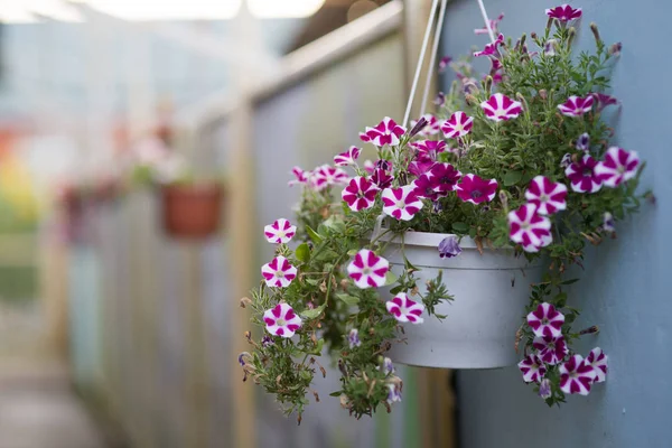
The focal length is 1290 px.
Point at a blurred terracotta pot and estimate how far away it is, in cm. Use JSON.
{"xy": [192, 210], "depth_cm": 480.9}
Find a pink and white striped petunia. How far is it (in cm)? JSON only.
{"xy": [617, 167], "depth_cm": 169.5}
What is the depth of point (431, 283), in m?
1.85
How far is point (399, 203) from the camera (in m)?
1.83
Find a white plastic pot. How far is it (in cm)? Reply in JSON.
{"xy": [470, 307], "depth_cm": 189.5}
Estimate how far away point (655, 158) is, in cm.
179.4
